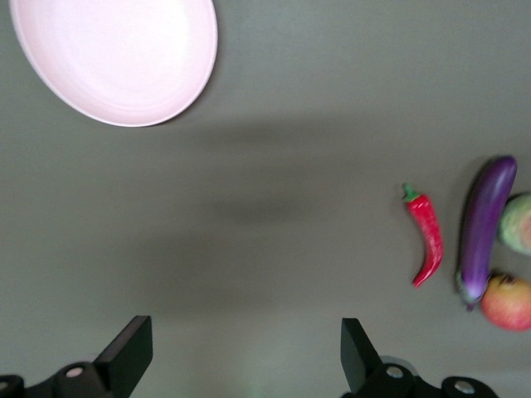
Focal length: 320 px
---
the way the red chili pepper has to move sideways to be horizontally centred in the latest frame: left.
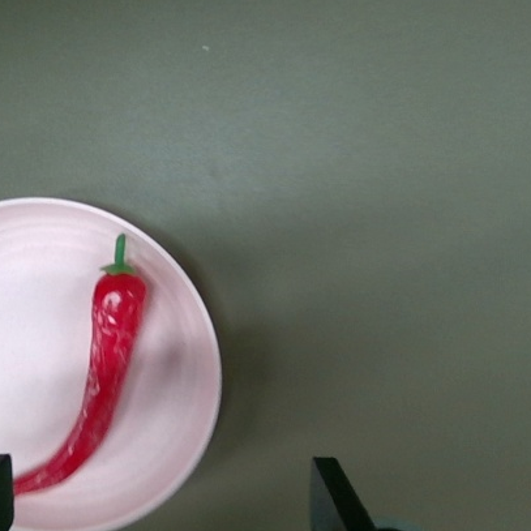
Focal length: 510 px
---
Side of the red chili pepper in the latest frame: left.
